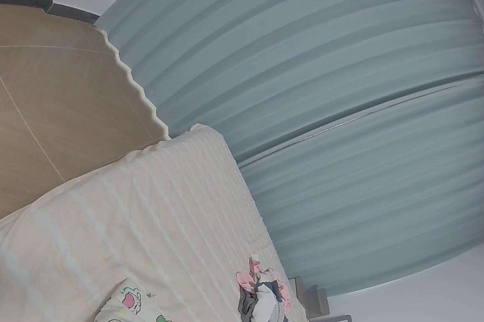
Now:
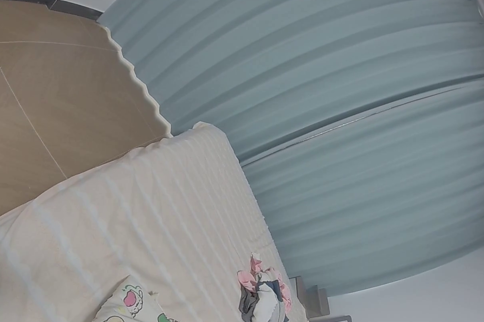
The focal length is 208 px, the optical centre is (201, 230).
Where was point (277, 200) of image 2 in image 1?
[275, 201]
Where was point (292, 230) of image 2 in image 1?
[290, 230]
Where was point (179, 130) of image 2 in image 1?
[176, 132]
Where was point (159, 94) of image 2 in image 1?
[156, 97]
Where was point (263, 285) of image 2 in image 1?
[262, 286]
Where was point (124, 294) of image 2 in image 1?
[123, 296]
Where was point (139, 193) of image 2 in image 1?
[137, 196]
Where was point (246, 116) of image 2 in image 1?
[242, 117]
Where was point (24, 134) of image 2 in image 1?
[22, 138]
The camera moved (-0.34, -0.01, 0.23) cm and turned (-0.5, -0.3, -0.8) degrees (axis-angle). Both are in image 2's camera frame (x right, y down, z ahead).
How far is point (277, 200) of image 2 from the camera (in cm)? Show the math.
Same point in image 1: (275, 201)
Lens distortion: small
Corrected for the turn = (275, 201) rotated by (0.5, 0.3, 0.8) degrees = (277, 200)
Parallax in x = 277 − 277 = 0 px, too small to triangulate
Depth by eye ≈ 162.0 cm
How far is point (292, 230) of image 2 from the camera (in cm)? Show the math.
Same point in image 1: (290, 230)
Lens distortion: too large to triangulate
Depth by eye ≈ 173.2 cm
